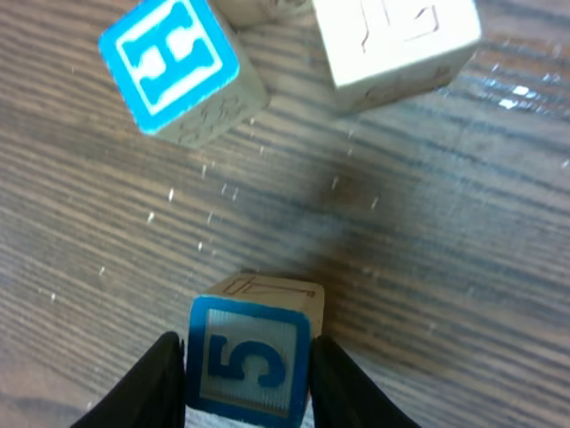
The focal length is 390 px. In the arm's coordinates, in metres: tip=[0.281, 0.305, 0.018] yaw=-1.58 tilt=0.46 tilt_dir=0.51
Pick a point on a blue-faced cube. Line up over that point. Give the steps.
Blue-faced cube: at (255, 320)
Where the gripper would land: (255, 353)
Offset right in the picture ≈ 0.002 m
Offset up in the picture ≈ 0.011 m
Picture right, in the arm's axes = (cos(yaw), sin(yaw)) = (cos(-1.58), sin(-1.58)) = (-0.009, -1.000)
Picture up, in the arm's axes = (-sin(yaw), cos(yaw)) = (1.000, -0.009)
Move = offset right × picture right + offset up × picture up = 0.002 × (-0.009, -1.000) + 0.011 × (1.000, -0.009) = (0.011, -0.002) m
Goal = tip + move = (0.281, 0.305) + (0.011, -0.002) = (0.292, 0.303) m
Distance to move = √(0.011² + (-0.002)²) = 0.011 m
Lined up before the move (within 0.02 m)? 0.011 < 0.02, so yes
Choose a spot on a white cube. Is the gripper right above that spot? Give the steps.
White cube: at (400, 43)
Where the gripper would land: (255, 353)
Offset right in the picture ≈ 0.032 m
Offset up in the picture ≈ 0.071 m
Picture right, in the arm's axes = (cos(yaw), sin(yaw)) = (cos(-1.58), sin(-1.58)) = (-0.009, -1.000)
Picture up, in the arm's axes = (-sin(yaw), cos(yaw)) = (1.000, -0.009)
Move = offset right × picture right + offset up × picture up = 0.032 × (-0.009, -1.000) + 0.071 × (1.000, -0.009) = (0.071, -0.033) m
Goal = tip + move = (0.281, 0.305) + (0.071, -0.033) = (0.352, 0.272) m
Distance to move = √(0.071² + (-0.033)²) = 0.078 m
Lined up (within 0.02 m)? 0.078 ≥ 0.02, so no
